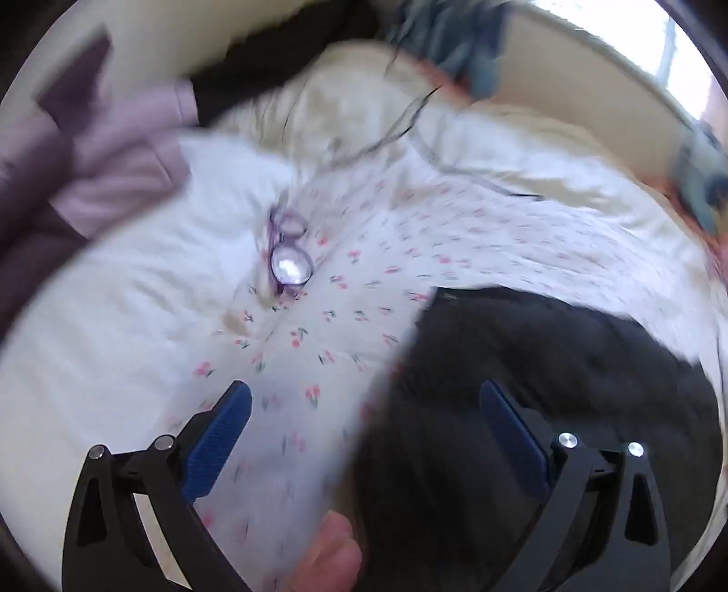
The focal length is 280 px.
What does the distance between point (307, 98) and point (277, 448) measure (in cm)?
58.6

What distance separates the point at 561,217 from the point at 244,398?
0.570 meters

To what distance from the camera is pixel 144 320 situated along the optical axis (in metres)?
0.193

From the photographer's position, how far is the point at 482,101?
0.632m

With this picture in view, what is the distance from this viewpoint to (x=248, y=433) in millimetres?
182

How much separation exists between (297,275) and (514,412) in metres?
0.248

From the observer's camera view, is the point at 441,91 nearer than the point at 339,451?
No

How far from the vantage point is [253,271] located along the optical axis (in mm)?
283

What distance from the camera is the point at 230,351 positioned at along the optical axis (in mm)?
213

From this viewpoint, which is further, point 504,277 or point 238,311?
point 504,277

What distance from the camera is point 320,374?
235 millimetres

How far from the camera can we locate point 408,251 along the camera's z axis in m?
0.342

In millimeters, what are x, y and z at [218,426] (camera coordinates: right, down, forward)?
(-51, 42, 82)

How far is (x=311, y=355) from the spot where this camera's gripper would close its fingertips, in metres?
0.122

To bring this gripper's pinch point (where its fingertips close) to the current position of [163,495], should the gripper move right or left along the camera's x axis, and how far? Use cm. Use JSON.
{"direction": "left", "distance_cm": 4.9}

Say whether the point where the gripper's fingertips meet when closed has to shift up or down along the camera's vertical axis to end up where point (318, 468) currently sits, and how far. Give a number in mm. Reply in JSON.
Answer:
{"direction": "down", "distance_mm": 89}

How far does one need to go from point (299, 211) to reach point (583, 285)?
43.3cm

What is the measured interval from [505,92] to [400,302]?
88.4 centimetres

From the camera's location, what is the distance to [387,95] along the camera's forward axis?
49.4cm

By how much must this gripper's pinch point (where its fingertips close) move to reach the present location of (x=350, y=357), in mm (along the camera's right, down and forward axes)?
(-13, 11, 120)

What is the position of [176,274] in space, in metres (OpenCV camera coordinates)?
(-0.183, -0.031, 0.227)

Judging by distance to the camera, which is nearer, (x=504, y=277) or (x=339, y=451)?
(x=339, y=451)

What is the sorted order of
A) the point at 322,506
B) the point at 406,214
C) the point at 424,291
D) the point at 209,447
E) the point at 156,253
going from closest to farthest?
the point at 209,447, the point at 322,506, the point at 156,253, the point at 424,291, the point at 406,214

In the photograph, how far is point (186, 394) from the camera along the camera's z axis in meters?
0.186

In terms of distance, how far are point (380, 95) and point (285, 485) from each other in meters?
0.678

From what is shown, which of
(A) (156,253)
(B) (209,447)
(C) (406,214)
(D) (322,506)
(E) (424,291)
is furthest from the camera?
(C) (406,214)

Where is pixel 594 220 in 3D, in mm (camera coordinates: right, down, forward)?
(488, -184, 430)
